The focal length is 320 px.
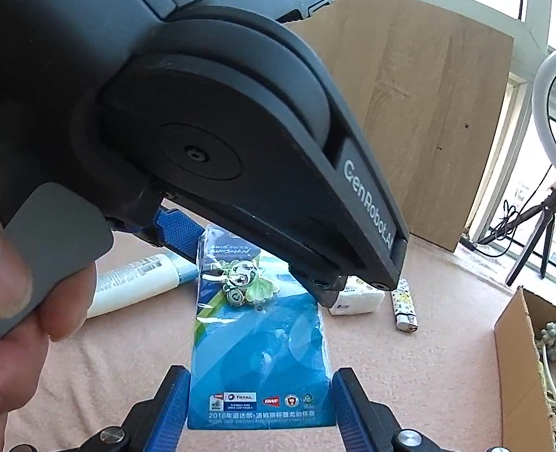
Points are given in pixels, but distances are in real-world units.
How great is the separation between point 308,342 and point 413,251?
0.38 metres

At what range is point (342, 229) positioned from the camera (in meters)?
0.07

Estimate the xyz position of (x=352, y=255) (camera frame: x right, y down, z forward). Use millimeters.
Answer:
(21, 8, 89)

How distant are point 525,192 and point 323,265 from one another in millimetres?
633

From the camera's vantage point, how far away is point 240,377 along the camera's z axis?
111 mm

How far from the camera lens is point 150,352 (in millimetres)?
216

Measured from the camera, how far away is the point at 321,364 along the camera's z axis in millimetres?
118

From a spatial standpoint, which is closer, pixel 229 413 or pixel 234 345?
pixel 229 413

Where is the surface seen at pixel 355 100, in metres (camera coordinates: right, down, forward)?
(0.130, -0.215, 0.508)

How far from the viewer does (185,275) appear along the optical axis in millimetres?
275

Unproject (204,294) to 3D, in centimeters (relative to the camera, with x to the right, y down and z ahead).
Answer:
(-3.2, 3.0, 13.8)

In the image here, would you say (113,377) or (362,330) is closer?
(113,377)

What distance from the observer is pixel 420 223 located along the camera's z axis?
50.5cm

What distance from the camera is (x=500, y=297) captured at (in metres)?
0.40

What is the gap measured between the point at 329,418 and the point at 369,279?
0.178 ft

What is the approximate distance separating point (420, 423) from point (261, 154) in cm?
24.0

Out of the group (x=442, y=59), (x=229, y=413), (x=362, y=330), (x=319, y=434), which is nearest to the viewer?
(x=229, y=413)

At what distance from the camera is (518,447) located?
152 mm

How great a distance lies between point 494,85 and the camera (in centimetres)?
41.4

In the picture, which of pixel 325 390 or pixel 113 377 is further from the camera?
pixel 113 377

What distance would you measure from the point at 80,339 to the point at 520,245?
77.6 cm

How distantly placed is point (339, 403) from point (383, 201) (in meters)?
0.07

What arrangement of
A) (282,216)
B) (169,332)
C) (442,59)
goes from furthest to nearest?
(442,59)
(169,332)
(282,216)
